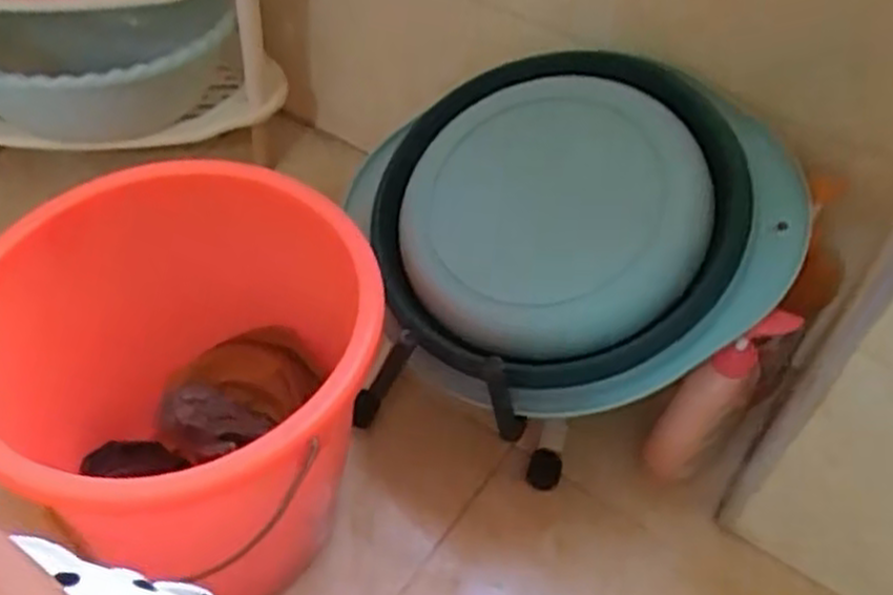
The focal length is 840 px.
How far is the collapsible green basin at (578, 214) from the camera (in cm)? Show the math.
Endpoints: (347, 211), (809, 211)
Real size ~ 42.2 cm
Apparent size = 809 - 347 = 462 px
Depth = focal length * real size / apparent size = 840 * 42.2 / 462 = 76.7 cm
